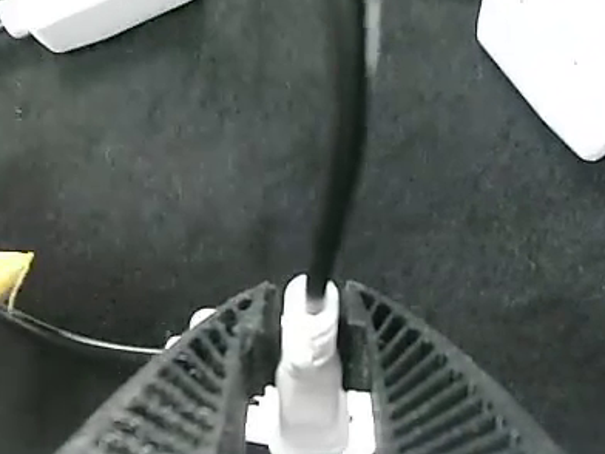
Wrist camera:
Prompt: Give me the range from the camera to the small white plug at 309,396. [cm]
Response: ~12.8 centimetres

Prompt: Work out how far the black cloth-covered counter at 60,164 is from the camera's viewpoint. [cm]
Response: ~22.0 centimetres

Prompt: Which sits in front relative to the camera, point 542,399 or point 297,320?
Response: point 297,320

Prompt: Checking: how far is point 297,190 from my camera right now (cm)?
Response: ~19.8 centimetres

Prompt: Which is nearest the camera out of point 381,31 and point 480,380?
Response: point 480,380

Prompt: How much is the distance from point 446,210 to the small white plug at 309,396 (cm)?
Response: ~7.7 centimetres

